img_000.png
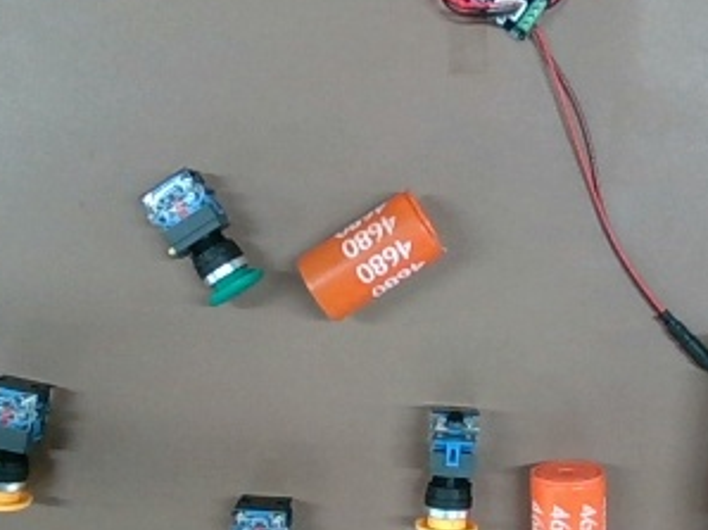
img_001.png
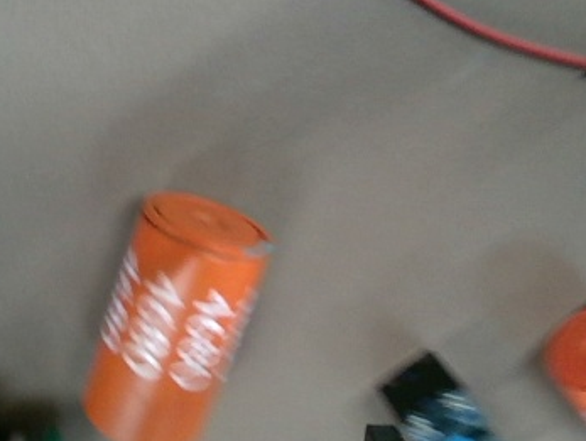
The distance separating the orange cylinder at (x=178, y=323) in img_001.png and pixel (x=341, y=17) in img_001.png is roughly 0.118 meters.
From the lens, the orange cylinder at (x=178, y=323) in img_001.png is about 0.208 meters away.
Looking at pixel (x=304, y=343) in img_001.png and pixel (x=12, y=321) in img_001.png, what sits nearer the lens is pixel (x=12, y=321) in img_001.png.
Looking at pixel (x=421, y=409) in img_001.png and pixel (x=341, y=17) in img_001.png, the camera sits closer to pixel (x=341, y=17) in img_001.png.
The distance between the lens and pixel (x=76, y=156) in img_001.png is 0.220 meters.
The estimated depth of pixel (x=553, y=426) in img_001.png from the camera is 0.329 meters.
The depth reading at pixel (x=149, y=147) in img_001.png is 0.227 meters.
